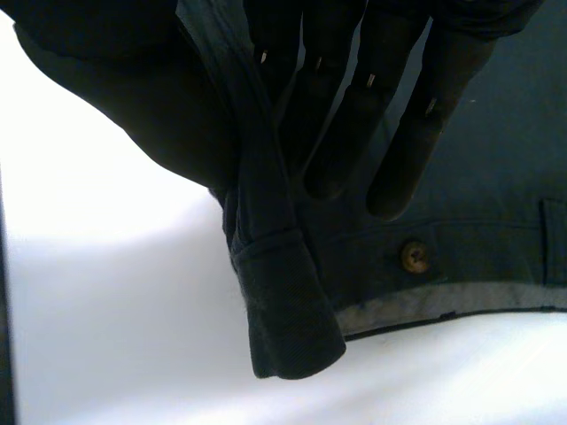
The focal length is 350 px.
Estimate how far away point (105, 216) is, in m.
0.217
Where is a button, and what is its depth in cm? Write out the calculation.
Position in the image: (414, 257)
Edge pixels: (412, 241), (416, 273)
Size in the image = sqrt((416 - 412)^2 + (273 - 241)^2) = 32 px
Actual size: about 2.0 cm
Depth = focal length * actual size / size in the image = 350 * 2.0 / 32 = 21.9 cm
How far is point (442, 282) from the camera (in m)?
0.211
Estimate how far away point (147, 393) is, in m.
0.203
